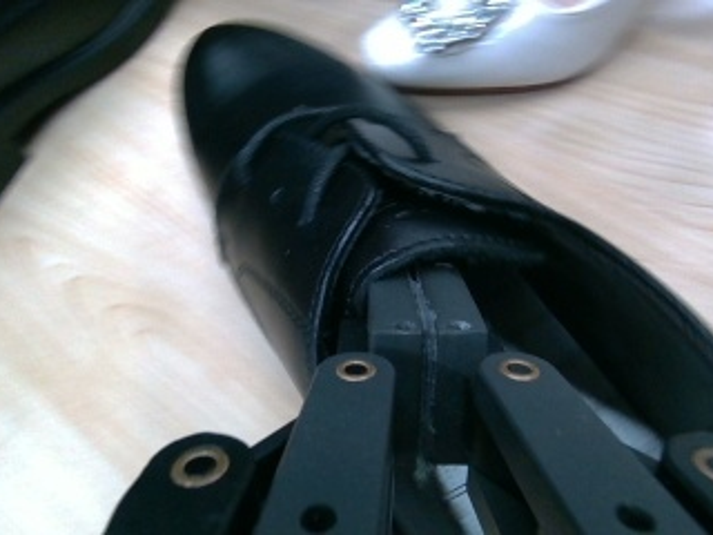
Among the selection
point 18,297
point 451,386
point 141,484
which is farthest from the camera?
point 18,297

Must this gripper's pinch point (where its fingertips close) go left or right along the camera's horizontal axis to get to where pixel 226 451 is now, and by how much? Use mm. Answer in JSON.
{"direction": "left", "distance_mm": 28}

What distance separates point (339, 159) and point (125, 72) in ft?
0.750

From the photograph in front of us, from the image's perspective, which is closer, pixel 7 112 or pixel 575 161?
pixel 575 161

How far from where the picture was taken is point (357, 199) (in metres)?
0.110

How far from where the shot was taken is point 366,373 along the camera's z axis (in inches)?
2.89

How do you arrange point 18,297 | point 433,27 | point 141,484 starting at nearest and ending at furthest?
point 141,484 < point 433,27 < point 18,297

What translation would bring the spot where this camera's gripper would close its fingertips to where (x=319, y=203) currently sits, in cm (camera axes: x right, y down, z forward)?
(-2.1, -2.2, 0.8)

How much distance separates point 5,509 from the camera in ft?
0.651

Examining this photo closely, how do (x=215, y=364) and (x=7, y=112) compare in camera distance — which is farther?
(x=7, y=112)

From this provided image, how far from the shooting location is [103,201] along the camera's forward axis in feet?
0.831

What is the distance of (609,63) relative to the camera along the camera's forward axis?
0.220 metres

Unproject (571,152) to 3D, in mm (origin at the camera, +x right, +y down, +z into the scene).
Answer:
(93, -50, 206)

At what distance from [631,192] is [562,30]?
7.2 centimetres

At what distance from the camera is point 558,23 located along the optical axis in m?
0.192

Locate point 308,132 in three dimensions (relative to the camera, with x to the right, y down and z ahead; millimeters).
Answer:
(-14, -41, 147)

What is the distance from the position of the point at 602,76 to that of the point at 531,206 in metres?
0.156

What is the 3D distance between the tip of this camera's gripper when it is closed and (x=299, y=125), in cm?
7.1

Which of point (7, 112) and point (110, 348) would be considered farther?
point (7, 112)

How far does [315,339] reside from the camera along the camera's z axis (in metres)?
0.101

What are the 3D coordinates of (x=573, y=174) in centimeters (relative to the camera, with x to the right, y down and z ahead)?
(9.2, -3.9, 20.2)

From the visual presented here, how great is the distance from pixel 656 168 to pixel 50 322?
0.912 feet

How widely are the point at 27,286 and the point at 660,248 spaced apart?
286mm

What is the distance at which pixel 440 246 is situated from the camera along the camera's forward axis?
0.100 metres

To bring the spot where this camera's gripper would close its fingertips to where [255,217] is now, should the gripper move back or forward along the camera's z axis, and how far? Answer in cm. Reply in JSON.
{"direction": "forward", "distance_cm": 3.4}

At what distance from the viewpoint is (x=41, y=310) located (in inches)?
9.21

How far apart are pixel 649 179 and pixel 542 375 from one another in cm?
16.3
